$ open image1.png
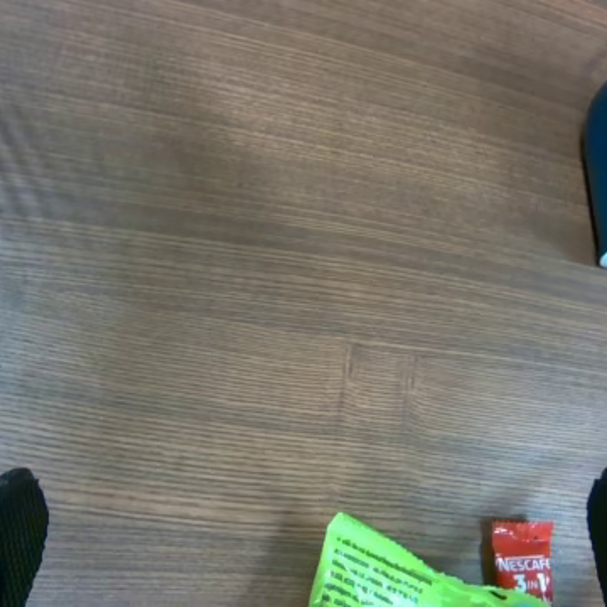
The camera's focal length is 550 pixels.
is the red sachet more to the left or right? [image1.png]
right
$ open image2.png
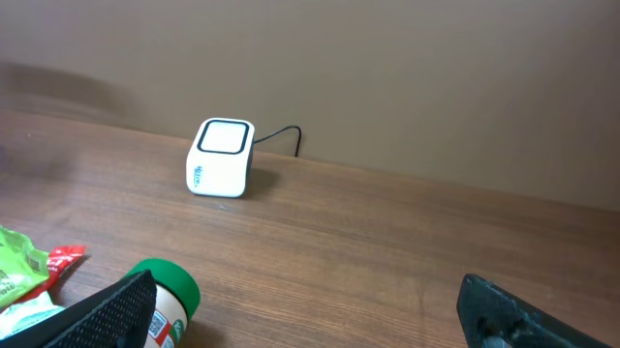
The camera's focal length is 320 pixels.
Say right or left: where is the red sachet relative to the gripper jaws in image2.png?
left
